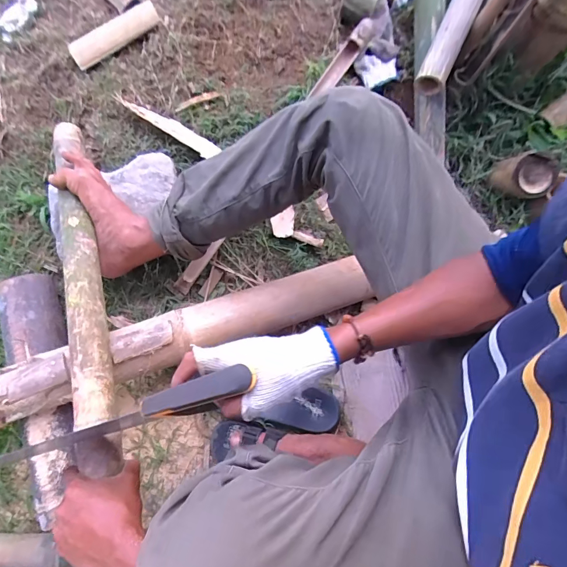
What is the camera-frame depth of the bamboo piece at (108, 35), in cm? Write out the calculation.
Opposite edges: (72, 60), (156, 10)
True span across the line of sight ≈ 20.5 cm
Span in pixels = √((156 - 72)² + (60 - 10)²) = 98 px
Focal length ≈ 370 px
Depth = focal length × true span / span in pixels = 370 × 20.5 / 98 = 77.4 cm
